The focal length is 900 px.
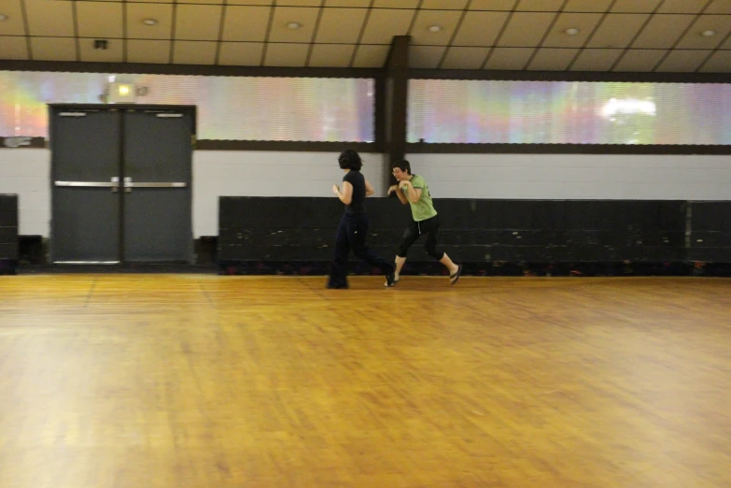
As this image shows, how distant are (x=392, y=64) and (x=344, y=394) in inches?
345

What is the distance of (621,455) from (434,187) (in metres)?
10.1

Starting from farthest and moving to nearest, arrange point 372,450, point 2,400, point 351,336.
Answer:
point 351,336 > point 2,400 > point 372,450

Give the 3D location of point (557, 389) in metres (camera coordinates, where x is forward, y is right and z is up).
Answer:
(5.06, 1.08, -0.82)

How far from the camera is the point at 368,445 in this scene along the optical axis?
153 inches

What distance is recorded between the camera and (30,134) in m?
13.0

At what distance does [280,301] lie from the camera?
932 cm

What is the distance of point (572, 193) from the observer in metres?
14.0

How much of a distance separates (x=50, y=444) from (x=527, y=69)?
36.8 ft

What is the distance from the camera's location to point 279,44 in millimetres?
12859

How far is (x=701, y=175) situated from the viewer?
1414 cm

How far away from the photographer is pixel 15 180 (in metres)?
12.9

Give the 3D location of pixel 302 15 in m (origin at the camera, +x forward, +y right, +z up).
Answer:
(12.27, -0.86, 3.11)

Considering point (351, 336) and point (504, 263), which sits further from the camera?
point (504, 263)

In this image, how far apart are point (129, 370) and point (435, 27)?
849 cm

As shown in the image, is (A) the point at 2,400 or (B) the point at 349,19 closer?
(A) the point at 2,400

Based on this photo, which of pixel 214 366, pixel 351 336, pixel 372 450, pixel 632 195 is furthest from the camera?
pixel 632 195

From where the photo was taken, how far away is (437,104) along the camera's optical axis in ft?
44.8

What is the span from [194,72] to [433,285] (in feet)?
16.2

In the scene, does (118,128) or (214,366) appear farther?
(118,128)

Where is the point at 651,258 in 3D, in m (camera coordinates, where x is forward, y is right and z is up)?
(13.02, 4.13, -0.21)

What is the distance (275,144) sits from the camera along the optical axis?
1344 centimetres

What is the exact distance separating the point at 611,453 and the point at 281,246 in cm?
908
